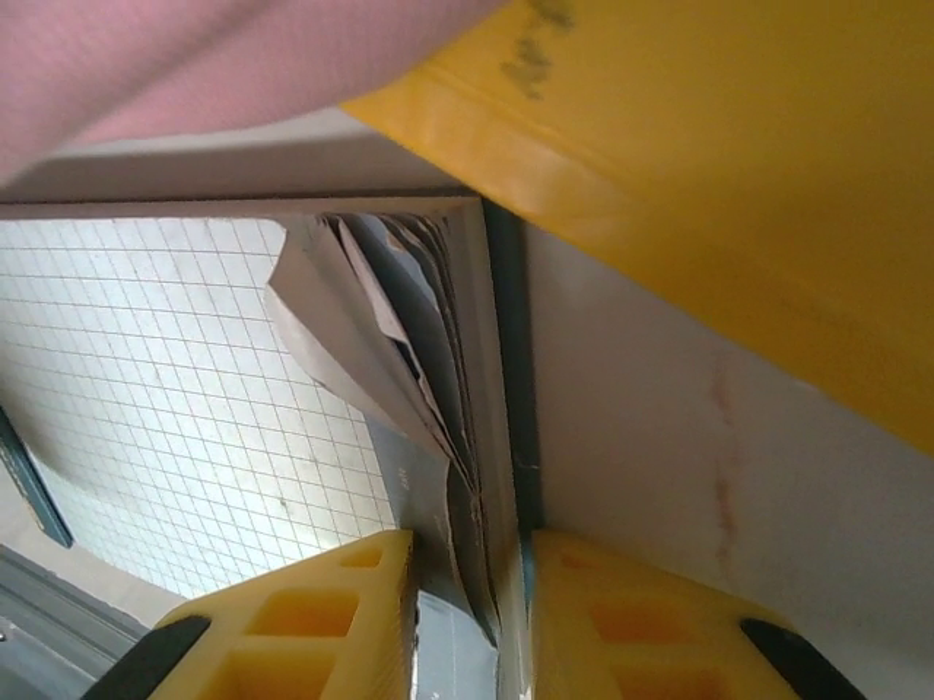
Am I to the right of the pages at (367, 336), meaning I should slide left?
Yes
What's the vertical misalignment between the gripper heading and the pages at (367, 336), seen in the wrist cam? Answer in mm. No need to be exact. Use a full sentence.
The gripper's vertical error to the pages at (367, 336), expressed in its own frame, is 41 mm up.
